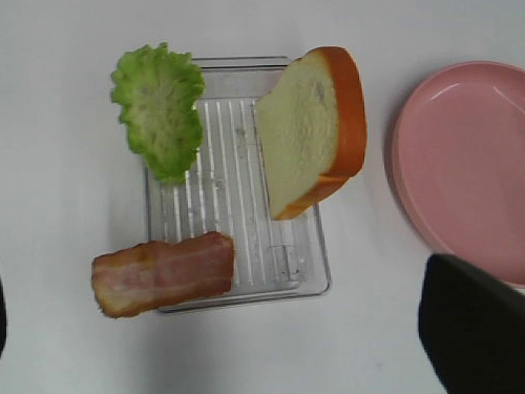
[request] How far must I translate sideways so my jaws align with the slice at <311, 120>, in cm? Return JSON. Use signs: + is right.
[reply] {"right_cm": 7.3}
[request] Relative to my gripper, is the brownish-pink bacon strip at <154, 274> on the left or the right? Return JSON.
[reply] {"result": "left"}
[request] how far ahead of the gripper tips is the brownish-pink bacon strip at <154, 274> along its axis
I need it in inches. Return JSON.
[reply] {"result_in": 8.1}
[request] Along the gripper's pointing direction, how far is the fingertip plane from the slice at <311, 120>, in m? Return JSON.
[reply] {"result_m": 0.243}
